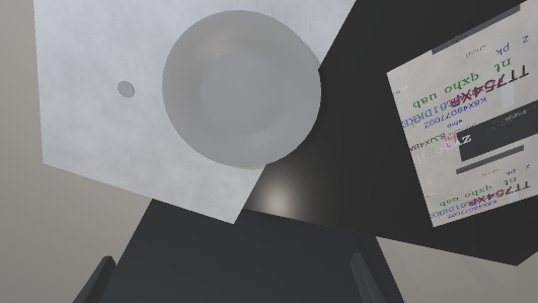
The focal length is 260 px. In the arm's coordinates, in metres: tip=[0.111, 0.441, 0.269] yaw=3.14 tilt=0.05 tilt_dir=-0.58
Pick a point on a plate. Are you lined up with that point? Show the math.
Plate: at (241, 88)
Spot straight below the gripper: (254, 84)
Gap right in the image: about -0.015 m
Gap up in the image: about -0.005 m
Image right, in the arm's axes = (cos(yaw), sin(yaw)) = (cos(3.14), sin(3.14)) = (-1.000, 0.002)
Image up, in the arm's axes = (-sin(yaw), cos(yaw)) = (-0.002, -1.000)
Move = gap right * image right + gap up * image up = -0.015 * (-1.000, 0.002) + (-0.005) * (-0.002, -1.000) = (0.015, 0.005) m
New position = tip + move = (0.111, 0.441) + (0.015, 0.005) = (0.126, 0.446) m
Length of the move = sqrt(0.015^2 + 0.005^2) = 0.016 m
Lined up (within 0.02 m)? 0.016 < 0.02, so yes
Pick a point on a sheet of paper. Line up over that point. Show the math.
Sheet of paper: at (496, 107)
Spot straight below the gripper: (254, 84)
Gap right in the image: about 0.304 m
Gap up in the image: about -0.030 m
Image right, in the arm's axes = (cos(yaw), sin(yaw)) = (cos(3.14), sin(3.14)) = (-1.000, 0.002)
Image up, in the arm's axes = (-sin(yaw), cos(yaw)) = (-0.002, -1.000)
Move = gap right * image right + gap up * image up = 0.304 * (-1.000, 0.002) + (-0.030) * (-0.002, -1.000) = (-0.304, 0.031) m
New position = tip + move = (0.111, 0.441) + (-0.304, 0.031) = (-0.193, 0.472) m
Length of the move = sqrt((-0.304)^2 + 0.031^2) = 0.306 m
Lined up already (within 0.02 m)? 0.306 >= 0.02, so no
